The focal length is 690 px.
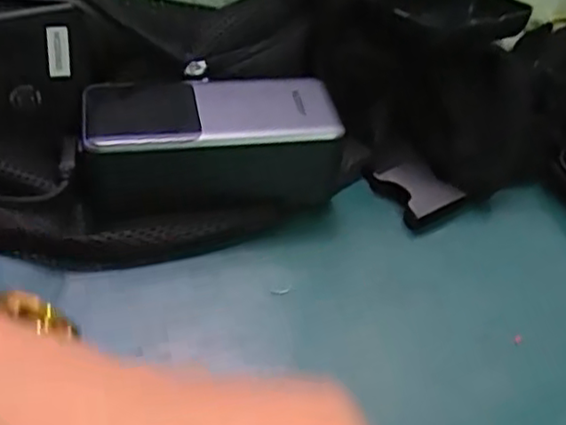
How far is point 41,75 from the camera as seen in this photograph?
0.358 meters

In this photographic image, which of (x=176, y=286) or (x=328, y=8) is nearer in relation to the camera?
(x=176, y=286)

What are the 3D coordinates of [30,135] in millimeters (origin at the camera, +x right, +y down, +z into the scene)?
(-136, -41, 370)

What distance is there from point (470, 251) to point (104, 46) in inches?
9.01

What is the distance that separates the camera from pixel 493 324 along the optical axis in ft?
1.131

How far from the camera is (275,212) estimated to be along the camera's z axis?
0.370m

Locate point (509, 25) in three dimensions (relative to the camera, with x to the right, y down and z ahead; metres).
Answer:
(0.135, -0.112, 0.409)

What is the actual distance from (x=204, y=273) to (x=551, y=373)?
0.172m

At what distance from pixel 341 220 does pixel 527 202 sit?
0.111 m

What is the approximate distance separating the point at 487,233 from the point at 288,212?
109 millimetres

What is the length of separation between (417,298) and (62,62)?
219 mm

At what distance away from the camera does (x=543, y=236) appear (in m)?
0.381

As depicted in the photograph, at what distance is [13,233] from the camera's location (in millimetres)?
342

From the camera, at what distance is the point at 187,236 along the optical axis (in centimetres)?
34.8

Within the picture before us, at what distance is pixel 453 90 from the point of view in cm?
37.0

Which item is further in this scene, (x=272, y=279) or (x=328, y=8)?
(x=328, y=8)

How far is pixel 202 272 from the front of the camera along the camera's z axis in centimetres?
34.7

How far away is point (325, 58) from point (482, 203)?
0.395 ft

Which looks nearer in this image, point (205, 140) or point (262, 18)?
point (205, 140)

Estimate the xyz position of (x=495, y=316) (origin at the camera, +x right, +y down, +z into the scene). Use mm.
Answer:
(106, 52, 347)

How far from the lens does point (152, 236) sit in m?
0.343
